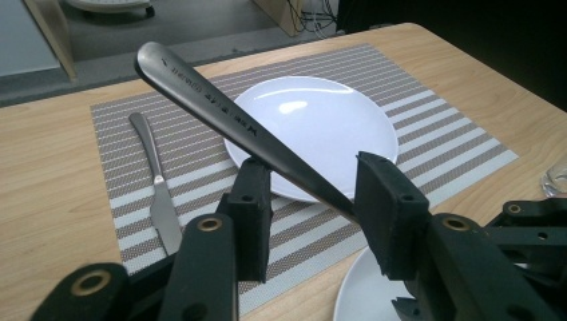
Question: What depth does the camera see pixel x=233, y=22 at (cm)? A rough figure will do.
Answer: About 174 cm.

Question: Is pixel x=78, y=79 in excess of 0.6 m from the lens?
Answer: Yes.

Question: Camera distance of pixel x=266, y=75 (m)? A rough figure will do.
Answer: About 0.42 m.

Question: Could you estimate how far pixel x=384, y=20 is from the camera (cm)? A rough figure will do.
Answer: About 148 cm.

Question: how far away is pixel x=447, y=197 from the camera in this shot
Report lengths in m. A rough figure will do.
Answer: About 0.31 m.

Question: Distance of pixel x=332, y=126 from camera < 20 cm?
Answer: No.

